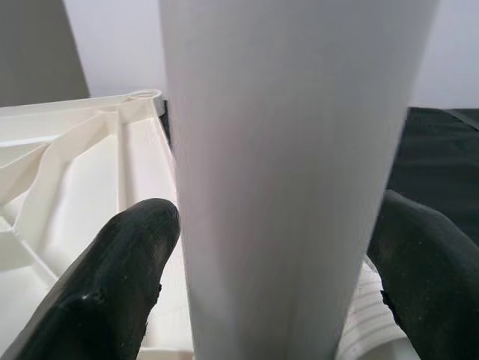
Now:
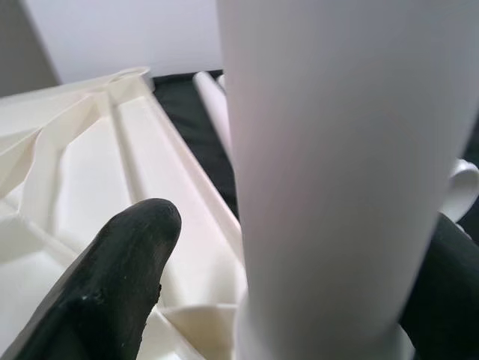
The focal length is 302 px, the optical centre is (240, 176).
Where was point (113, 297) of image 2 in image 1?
on the gripper
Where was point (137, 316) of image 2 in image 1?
on the gripper
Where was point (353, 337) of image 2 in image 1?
out of view
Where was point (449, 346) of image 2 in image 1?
out of view
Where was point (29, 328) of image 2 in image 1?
on the gripper
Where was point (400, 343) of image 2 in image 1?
out of view
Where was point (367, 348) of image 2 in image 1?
out of view
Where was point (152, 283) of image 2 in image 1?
on the gripper
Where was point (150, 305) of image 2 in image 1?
on the gripper
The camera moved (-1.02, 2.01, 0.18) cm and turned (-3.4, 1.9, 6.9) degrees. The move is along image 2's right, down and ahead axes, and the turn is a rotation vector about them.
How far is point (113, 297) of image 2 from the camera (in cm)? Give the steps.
Same point in image 1: it moves with the camera, so can't triangulate
Estimated depth ~ 5.7 cm
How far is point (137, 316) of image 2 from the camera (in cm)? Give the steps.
Same point in image 1: it moves with the camera, so can't triangulate
Estimated depth ~ 6.3 cm
